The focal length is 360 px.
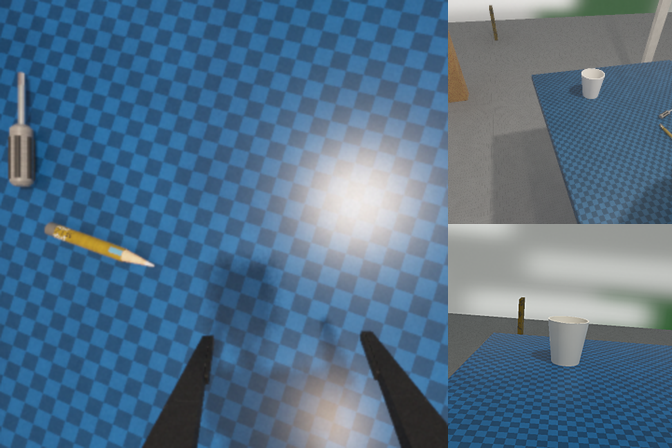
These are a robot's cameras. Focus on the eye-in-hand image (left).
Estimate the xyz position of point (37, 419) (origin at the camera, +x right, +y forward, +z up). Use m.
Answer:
(-0.142, 0.289, -0.149)

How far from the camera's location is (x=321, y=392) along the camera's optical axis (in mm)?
240

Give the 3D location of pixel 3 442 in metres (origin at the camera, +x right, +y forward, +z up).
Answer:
(-0.170, 0.295, -0.170)

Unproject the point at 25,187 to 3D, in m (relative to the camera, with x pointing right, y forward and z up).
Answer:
(-0.159, 0.301, 0.030)

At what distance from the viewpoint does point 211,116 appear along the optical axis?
26.7 cm

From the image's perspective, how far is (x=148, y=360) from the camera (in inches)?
10.62

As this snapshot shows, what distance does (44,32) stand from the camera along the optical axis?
0.997 feet

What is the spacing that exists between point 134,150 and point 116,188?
1.28 inches

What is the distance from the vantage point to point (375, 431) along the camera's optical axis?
23.0 centimetres

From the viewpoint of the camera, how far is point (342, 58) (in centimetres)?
24.6

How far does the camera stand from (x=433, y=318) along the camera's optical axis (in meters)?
0.225

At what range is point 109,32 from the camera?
0.952 feet

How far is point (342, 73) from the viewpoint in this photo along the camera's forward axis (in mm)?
245
